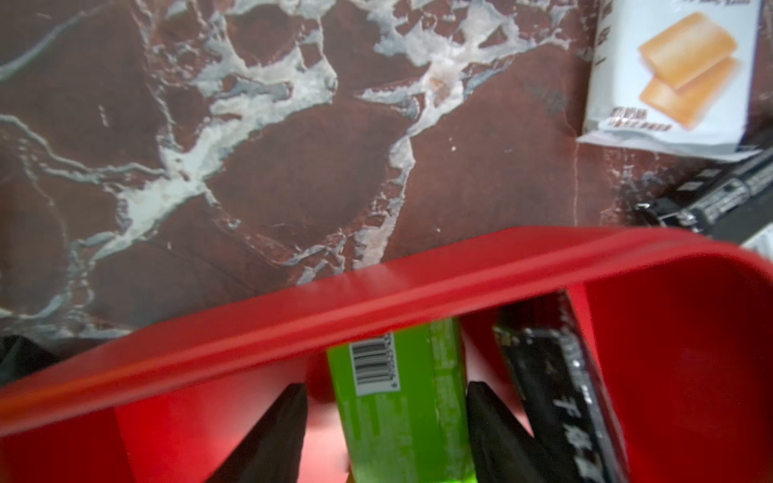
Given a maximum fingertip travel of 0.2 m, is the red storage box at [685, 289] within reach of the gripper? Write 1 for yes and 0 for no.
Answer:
1
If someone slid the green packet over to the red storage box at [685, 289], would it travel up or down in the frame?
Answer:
up
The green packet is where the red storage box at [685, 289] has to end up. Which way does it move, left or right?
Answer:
left
